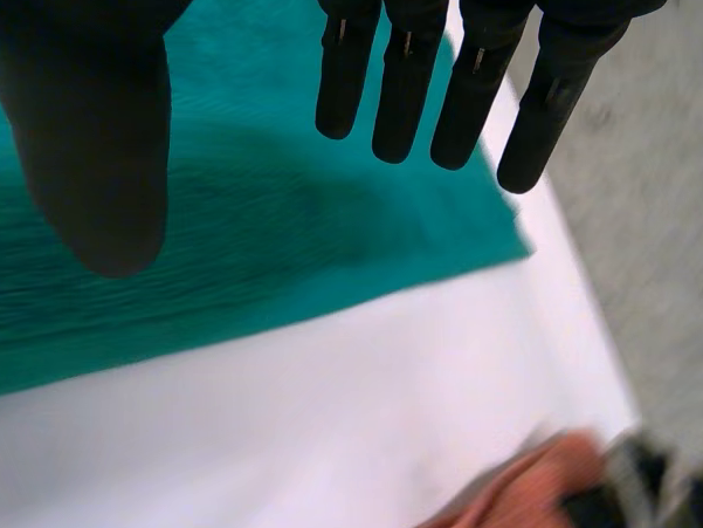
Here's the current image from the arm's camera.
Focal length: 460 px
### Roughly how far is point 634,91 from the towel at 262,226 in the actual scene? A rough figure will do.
460mm.

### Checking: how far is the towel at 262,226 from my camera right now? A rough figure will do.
201mm.

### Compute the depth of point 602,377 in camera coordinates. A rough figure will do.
466mm.

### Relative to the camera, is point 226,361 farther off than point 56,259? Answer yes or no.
Yes.

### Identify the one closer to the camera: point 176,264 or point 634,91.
Point 176,264.

